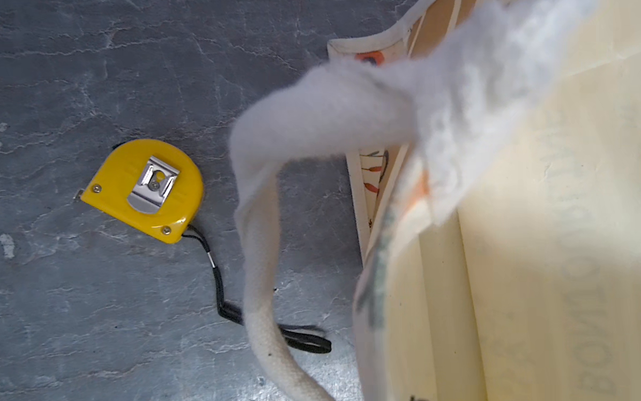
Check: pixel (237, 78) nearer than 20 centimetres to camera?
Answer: no
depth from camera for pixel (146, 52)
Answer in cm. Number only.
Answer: 28.7
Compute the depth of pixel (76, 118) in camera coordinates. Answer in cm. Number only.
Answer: 27.9
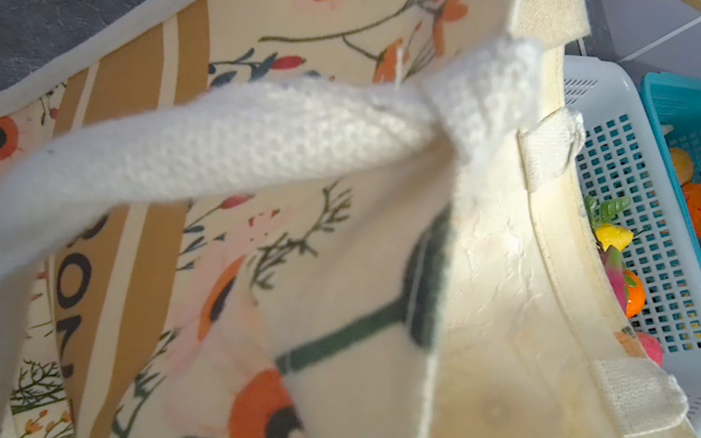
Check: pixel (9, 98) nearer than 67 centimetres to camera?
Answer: yes
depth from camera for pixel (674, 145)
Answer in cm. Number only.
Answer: 71.4
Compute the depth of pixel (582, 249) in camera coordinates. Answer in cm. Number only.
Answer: 25.8
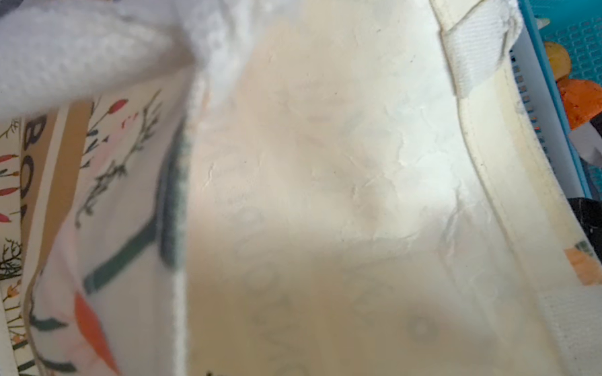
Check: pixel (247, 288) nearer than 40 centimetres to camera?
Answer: yes
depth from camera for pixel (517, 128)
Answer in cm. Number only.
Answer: 30.8
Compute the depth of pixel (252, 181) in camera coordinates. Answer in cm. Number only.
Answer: 24.6
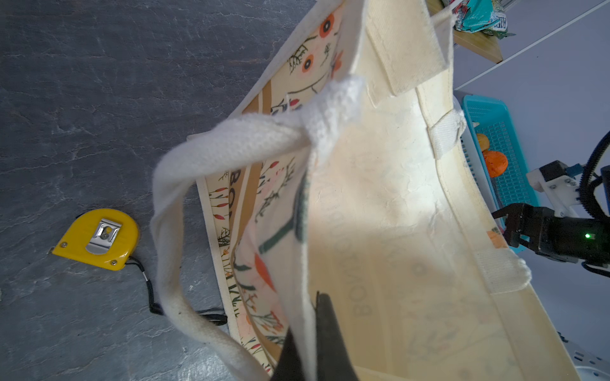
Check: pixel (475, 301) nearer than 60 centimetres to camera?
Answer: yes
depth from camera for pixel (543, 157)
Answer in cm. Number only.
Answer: 58.5
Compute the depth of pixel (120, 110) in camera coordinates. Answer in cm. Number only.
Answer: 27.3
